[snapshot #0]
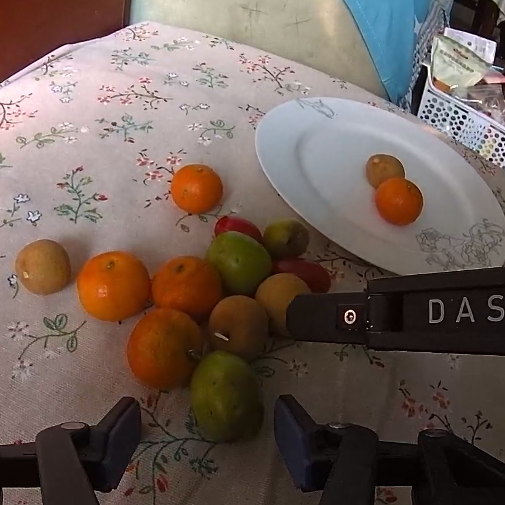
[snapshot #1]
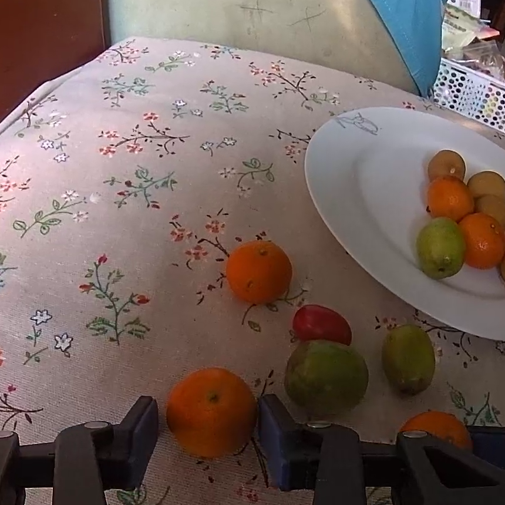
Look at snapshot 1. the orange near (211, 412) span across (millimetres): 32
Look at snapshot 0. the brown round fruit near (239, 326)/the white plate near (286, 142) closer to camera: brown round fruit
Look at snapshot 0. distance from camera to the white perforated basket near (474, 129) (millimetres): 1054
